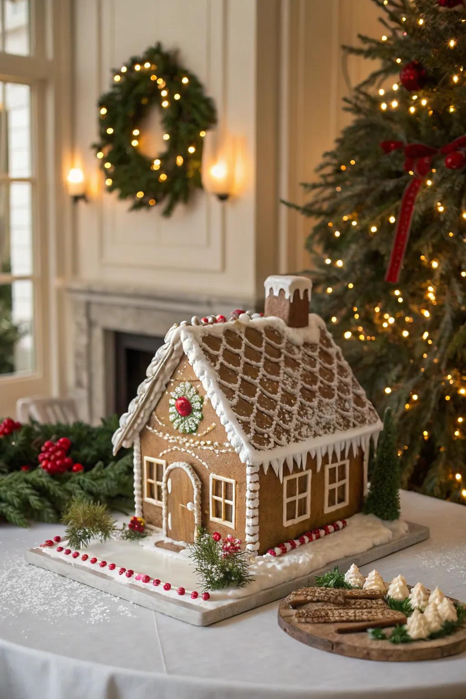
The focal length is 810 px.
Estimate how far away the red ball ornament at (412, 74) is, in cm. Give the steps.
Edges: (412, 61), (412, 91)
True size ≈ 11.3 cm
Apparent size = 91 - 61 = 30 px
Distance from the camera = focal length * true size / apparent size = 810 * 11.3 / 30 = 305.1 cm
